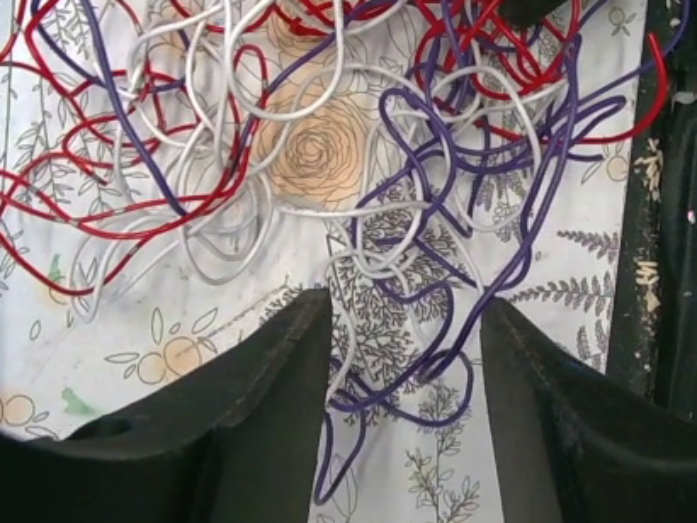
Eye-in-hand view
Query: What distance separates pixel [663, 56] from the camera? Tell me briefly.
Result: Roughly 0.222 m from the viewpoint.
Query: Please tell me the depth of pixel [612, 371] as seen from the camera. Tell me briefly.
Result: Roughly 0.234 m.
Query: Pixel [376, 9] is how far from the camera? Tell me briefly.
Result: Somewhere near 0.212 m.
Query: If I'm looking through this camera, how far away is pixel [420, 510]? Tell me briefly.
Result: About 0.222 m from the camera.
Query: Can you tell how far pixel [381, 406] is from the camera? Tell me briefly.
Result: I'd estimate 0.220 m.
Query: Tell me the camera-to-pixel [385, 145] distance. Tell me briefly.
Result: I'd estimate 0.216 m.
